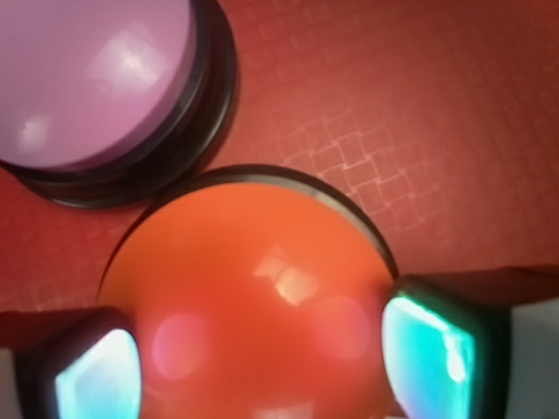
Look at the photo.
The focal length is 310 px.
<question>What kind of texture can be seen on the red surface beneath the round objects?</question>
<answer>A woven, basket-weave-like texture</answer>
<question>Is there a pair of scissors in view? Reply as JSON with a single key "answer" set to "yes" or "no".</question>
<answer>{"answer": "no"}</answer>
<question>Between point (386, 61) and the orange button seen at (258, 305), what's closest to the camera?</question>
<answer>the orange button seen at (258, 305)</answer>
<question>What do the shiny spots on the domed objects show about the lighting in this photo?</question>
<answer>Light is reflecting off their glossy surfaces as bright highlights.</answer>
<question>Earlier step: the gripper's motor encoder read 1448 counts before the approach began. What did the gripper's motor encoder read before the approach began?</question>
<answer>The gripper's motor encoder read 1448 counts.</answer>
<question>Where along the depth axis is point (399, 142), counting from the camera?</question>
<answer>102 mm</answer>
